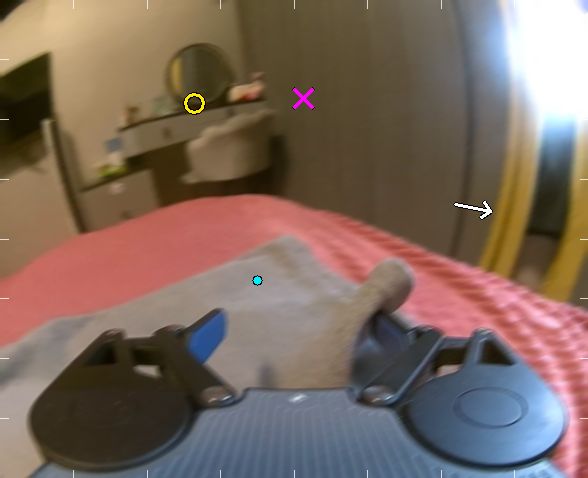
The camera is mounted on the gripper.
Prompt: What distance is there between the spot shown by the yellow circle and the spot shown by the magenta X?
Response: approx. 0.76 meters

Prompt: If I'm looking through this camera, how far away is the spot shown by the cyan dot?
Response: approx. 0.29 meters

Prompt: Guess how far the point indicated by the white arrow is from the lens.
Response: approx. 0.68 meters

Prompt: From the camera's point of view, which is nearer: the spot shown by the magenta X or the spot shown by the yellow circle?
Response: the spot shown by the magenta X

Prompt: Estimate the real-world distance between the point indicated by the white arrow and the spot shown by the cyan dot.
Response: approx. 0.75 meters

